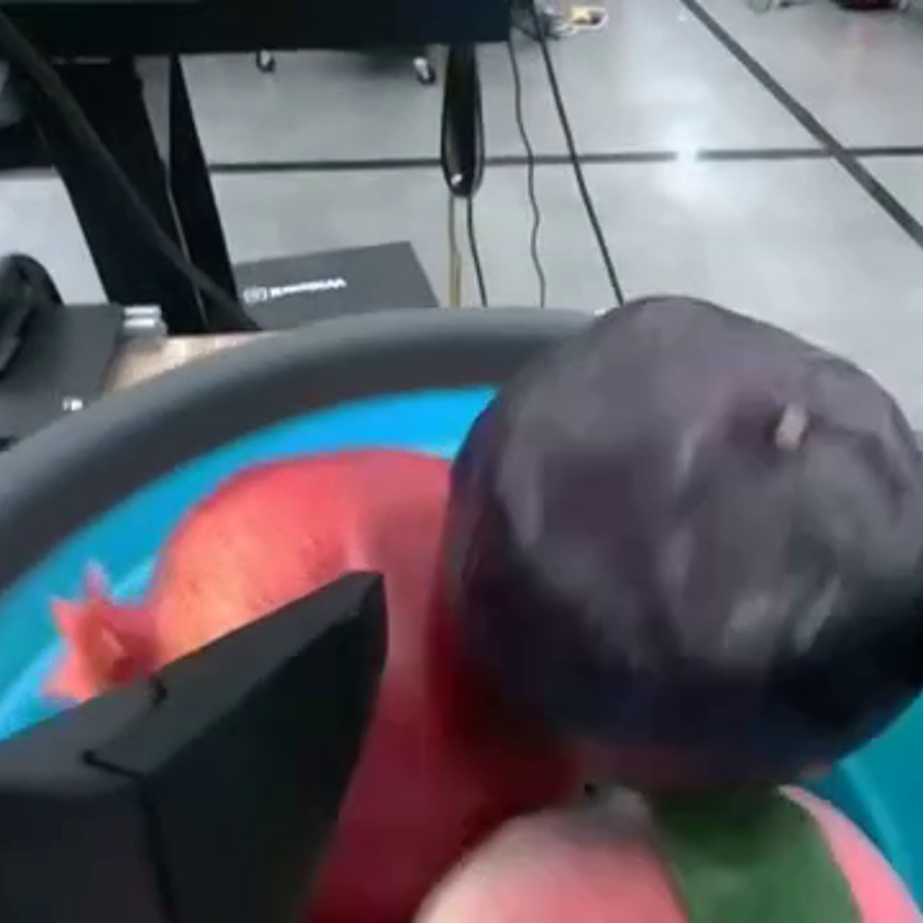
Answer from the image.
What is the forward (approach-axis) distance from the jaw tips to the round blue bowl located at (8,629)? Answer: approx. 20 mm
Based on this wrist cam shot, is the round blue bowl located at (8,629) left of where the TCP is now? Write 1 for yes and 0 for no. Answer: 1
